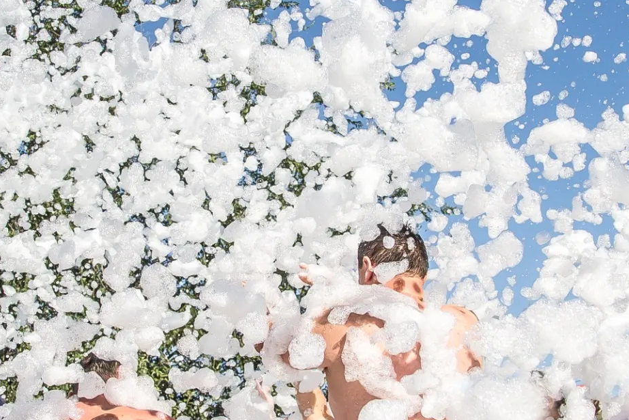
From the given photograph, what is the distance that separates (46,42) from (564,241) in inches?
262

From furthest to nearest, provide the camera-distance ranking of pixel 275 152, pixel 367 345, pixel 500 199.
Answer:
1. pixel 275 152
2. pixel 500 199
3. pixel 367 345

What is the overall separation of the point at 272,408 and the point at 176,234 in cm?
331

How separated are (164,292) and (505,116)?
1.77m

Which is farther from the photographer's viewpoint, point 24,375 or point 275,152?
point 275,152

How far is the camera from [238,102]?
9364 mm

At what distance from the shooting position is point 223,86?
10038mm

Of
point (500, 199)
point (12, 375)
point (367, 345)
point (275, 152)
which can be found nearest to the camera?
point (367, 345)

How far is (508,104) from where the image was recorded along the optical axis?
3.91 metres

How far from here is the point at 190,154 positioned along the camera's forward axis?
6.95 meters

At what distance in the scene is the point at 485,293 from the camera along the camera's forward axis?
430cm

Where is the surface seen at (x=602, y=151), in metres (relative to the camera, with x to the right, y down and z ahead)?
(1.09, -0.22, 3.94)

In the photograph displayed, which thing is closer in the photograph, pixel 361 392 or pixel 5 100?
pixel 361 392

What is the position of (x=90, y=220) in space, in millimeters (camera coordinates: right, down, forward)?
(-1673, 76, 7651)

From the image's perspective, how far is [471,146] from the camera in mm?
3865

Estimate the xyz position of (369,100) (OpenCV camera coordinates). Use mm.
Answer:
(227, -456, 4276)

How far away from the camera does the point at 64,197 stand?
7802 millimetres

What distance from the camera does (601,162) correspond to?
3.86 metres

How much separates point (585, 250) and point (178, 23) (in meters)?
4.25

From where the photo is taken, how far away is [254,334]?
3.53 m

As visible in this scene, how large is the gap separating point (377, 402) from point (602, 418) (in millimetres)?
878

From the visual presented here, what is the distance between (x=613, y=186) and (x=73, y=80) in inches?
189

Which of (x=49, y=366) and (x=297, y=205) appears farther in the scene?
(x=297, y=205)
